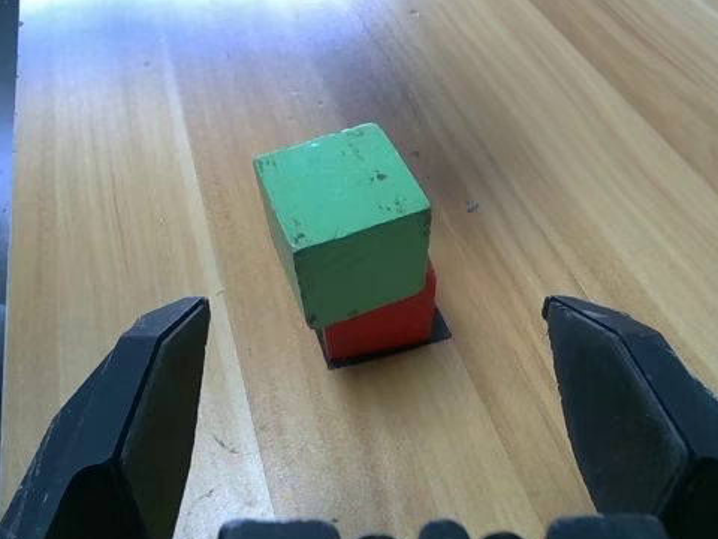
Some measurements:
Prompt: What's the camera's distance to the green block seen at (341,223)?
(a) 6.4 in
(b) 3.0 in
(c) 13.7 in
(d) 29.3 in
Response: a

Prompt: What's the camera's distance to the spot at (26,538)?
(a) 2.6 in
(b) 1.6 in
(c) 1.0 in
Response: a

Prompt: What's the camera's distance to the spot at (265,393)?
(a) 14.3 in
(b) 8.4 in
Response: b

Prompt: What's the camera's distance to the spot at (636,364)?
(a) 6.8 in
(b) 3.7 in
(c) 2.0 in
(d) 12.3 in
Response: b

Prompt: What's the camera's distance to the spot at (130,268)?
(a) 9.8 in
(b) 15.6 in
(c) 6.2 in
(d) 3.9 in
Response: a

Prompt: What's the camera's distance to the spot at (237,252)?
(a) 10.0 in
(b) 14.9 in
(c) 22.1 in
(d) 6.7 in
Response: a

